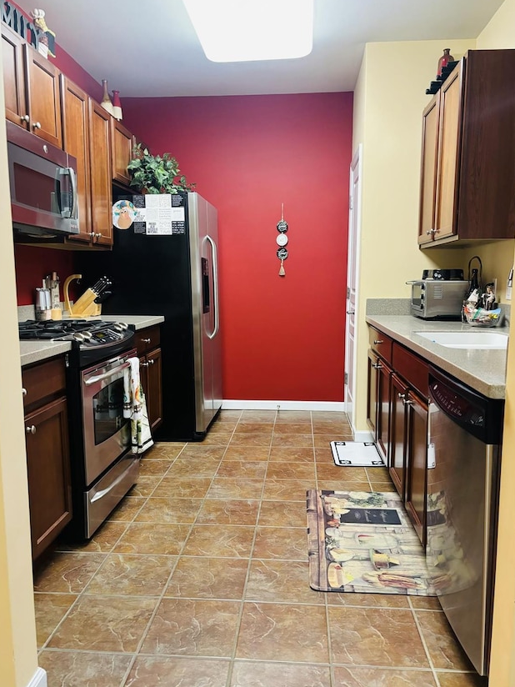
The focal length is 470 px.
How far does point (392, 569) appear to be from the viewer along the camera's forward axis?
1921 millimetres

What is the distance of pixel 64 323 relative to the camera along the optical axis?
251cm

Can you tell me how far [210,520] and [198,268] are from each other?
1.79 metres

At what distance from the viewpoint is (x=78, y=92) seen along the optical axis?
273 centimetres

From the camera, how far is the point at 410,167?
326 cm

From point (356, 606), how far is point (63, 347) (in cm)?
151

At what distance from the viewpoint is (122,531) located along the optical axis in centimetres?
223

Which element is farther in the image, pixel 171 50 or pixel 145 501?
pixel 171 50

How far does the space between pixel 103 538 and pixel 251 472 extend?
40.0 inches

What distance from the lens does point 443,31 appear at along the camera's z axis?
2.98 metres

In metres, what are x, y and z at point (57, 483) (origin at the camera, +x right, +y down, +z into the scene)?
(-0.82, 0.58, 1.93)

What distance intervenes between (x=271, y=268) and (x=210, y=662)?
3234 millimetres

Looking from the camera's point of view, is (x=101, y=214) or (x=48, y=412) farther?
(x=101, y=214)

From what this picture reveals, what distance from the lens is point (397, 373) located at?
2419 mm

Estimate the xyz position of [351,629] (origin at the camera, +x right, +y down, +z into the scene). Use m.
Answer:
(0.32, 0.97, 1.59)

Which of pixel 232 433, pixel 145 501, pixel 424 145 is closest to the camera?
pixel 145 501

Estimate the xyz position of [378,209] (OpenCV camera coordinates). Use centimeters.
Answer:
(86, -95, 331)

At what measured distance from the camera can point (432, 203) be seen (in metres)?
2.83

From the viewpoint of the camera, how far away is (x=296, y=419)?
404cm

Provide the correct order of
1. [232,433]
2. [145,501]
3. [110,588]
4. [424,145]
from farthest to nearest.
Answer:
[232,433]
[424,145]
[145,501]
[110,588]

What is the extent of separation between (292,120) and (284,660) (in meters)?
3.90

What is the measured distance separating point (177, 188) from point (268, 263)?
1.08 metres

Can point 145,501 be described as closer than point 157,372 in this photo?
Yes
